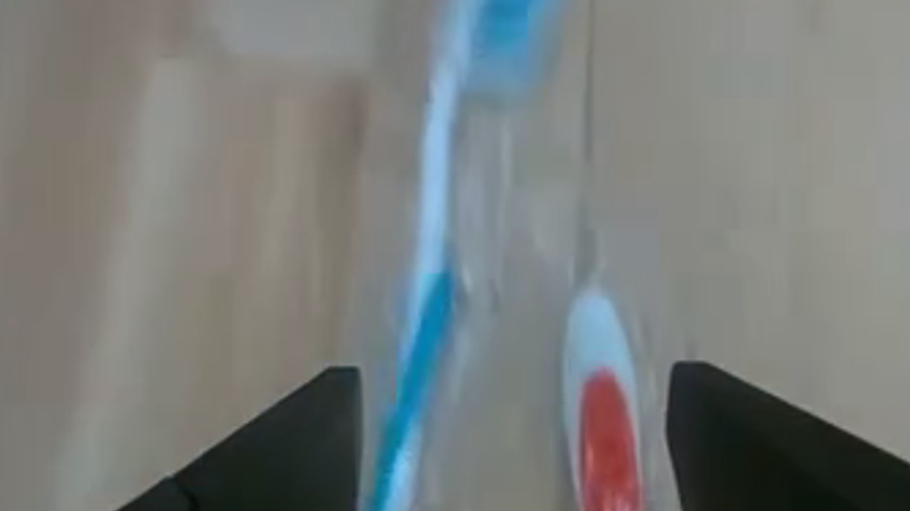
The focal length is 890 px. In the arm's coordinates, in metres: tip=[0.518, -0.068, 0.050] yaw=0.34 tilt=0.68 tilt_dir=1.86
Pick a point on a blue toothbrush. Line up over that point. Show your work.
Blue toothbrush: at (438, 269)
Spot straight below the gripper: (490, 452)
Gap right in the image ~ -0.009 m
Gap up in the image ~ 0.034 m
Image right, in the arm's axes = (cos(yaw), sin(yaw)) = (cos(0.34), sin(0.34)) = (0.943, 0.333)
Image up, in the arm's axes = (-sin(yaw), cos(yaw)) = (-0.333, 0.943)
Move = gap right * image right + gap up * image up = -0.009 * (0.943, 0.333) + 0.034 * (-0.333, 0.943) = (-0.020, 0.029) m
Goal = tip + move = (0.518, -0.068) + (-0.020, 0.029) = (0.498, -0.039) m
Length of the move = sqrt((-0.020)**2 + 0.029**2) = 0.035 m
Already lined up (within 0.02 m)? 0.035 >= 0.02, so no
